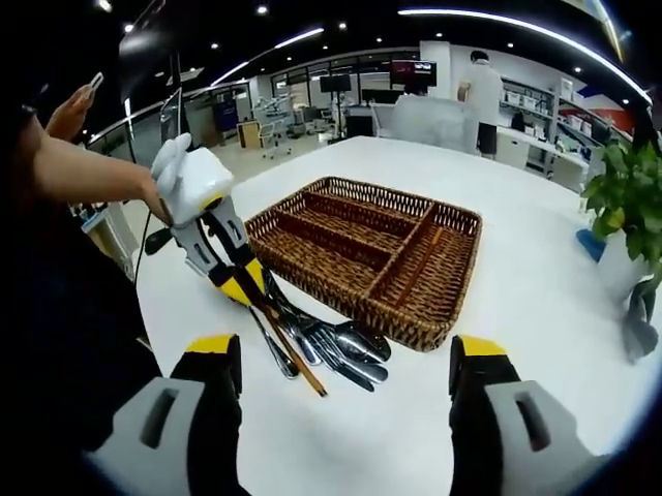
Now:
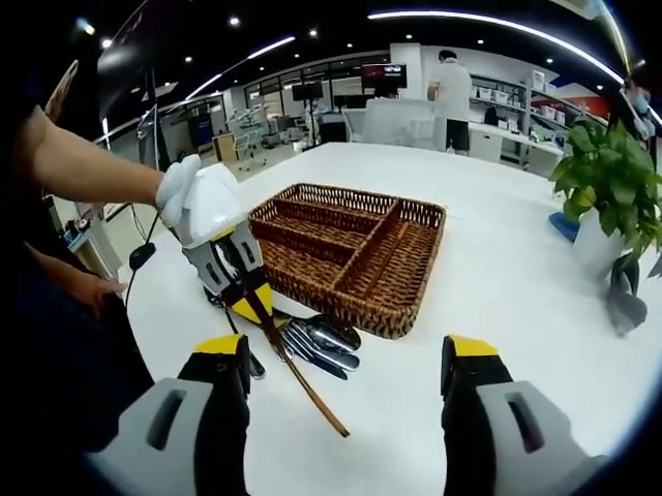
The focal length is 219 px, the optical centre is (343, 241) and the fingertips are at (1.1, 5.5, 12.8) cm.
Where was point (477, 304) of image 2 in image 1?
[507, 319]
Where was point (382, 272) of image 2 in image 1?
[416, 279]
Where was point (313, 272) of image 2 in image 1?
[343, 273]
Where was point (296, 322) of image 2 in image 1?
[322, 327]
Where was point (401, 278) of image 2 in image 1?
[435, 287]
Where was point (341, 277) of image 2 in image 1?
[376, 283]
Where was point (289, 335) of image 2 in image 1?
[313, 340]
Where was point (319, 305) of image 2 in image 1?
[349, 310]
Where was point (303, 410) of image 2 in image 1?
[323, 421]
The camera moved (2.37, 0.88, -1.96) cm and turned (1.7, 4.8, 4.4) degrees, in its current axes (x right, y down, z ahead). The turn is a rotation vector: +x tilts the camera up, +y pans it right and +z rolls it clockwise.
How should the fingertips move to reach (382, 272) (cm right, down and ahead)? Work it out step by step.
Match in image 1: (416, 279)
Lens distortion: too large to triangulate
Estimated depth ≈ 31.7 cm
Right of the camera = (x - centre x) · depth / focal length = (382 - 343) · 31.7 / 219 = 5.6 cm
Down from the camera = (y - centre y) · depth / focal length = (272 - 241) · 31.7 / 219 = 4.5 cm
From the fingertips = (right, down, depth) - fingertips = (5.6, 4.5, 31.7) - (1.1, 5.5, 12.8) = (4.5, -1.0, 18.9) cm
Between the fingers? no
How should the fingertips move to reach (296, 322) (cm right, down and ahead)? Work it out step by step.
Match in image 1: (322, 327)
Lens distortion: too large to triangulate
Estimated depth ≈ 25.0 cm
Right of the camera ≈ -5.7 cm
Down from the camera ≈ 10.0 cm
From the fingertips = (right, down, depth) - fingertips = (-5.7, 10.0, 25.0) - (1.1, 5.5, 12.8) = (-6.8, 4.5, 12.2) cm
Between the fingers? no
